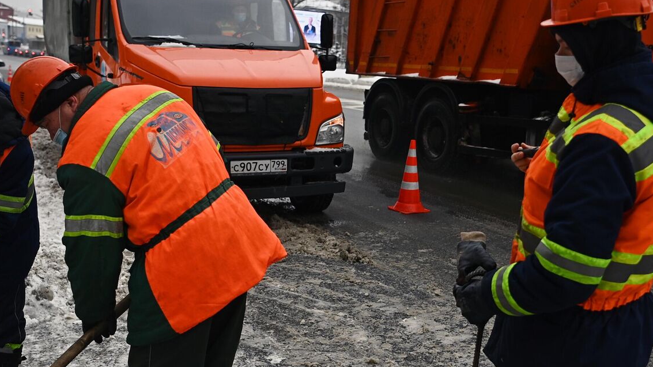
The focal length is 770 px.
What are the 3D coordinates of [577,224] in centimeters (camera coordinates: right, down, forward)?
(62, 10, 187)

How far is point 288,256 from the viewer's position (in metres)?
6.49

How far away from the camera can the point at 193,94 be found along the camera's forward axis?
6.75m

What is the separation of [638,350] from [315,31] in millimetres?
29819

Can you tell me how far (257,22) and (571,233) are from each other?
6.45 meters

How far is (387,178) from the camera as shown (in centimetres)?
1037

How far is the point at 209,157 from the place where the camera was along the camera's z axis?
9.18ft

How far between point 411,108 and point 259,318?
22.7 feet

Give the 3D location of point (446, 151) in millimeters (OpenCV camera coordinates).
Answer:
(1641, -439, 10382)

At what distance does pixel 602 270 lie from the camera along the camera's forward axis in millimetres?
1932

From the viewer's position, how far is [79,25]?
8499mm

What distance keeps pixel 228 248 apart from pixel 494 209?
610 cm

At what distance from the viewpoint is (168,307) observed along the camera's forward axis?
2.66m

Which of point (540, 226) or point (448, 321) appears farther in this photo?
point (448, 321)

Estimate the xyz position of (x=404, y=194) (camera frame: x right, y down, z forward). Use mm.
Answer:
(837, 118, 8206)

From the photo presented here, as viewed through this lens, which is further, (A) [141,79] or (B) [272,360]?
(A) [141,79]

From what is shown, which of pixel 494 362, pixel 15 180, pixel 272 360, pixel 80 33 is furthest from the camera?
pixel 80 33

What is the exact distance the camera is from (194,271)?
267cm

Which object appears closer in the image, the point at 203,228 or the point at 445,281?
the point at 203,228

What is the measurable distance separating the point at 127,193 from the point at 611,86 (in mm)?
1569

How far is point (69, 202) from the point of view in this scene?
8.49 ft

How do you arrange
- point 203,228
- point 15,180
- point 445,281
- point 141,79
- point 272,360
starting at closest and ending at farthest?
point 203,228 → point 15,180 → point 272,360 → point 445,281 → point 141,79

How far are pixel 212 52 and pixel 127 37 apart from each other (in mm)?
868
